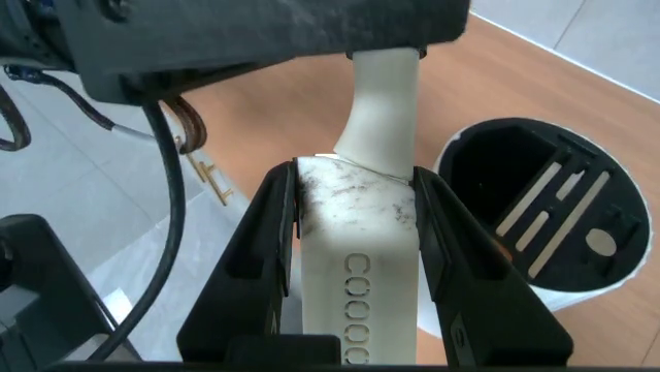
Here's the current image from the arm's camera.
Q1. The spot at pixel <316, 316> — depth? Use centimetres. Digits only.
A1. 12.4

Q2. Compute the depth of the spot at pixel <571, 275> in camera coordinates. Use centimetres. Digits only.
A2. 21.9

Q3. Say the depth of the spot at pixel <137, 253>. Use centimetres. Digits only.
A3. 127.2

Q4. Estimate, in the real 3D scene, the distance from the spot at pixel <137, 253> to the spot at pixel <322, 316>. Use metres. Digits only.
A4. 1.369

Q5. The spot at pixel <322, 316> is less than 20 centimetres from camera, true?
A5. Yes

